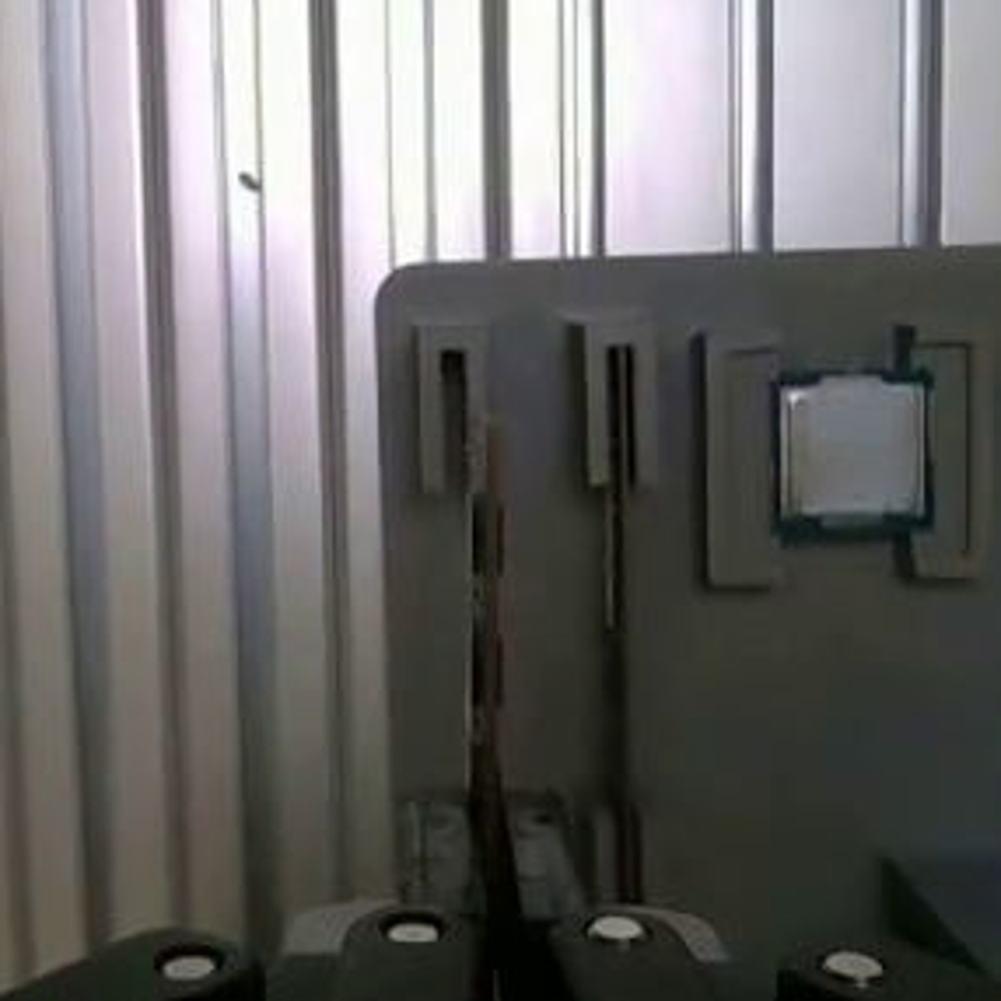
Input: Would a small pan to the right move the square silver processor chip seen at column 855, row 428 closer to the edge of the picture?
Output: no
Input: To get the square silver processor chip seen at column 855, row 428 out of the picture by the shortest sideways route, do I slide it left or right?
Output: right
